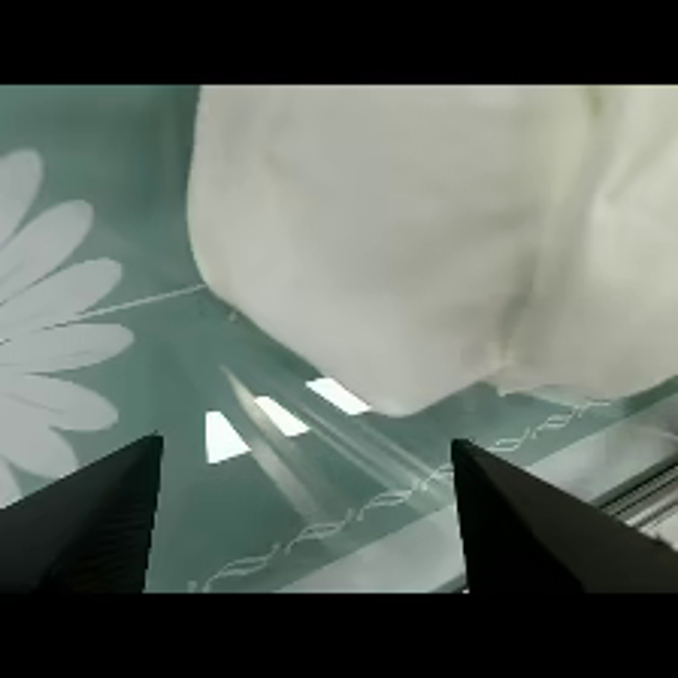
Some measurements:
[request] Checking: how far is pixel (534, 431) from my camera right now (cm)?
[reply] 36 cm
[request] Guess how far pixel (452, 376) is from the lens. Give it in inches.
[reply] 12 in
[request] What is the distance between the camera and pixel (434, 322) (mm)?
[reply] 296 mm
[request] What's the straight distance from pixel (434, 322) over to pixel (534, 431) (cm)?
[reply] 10 cm
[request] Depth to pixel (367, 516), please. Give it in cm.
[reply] 31 cm
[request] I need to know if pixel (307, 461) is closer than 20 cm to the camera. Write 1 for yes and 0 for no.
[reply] 0
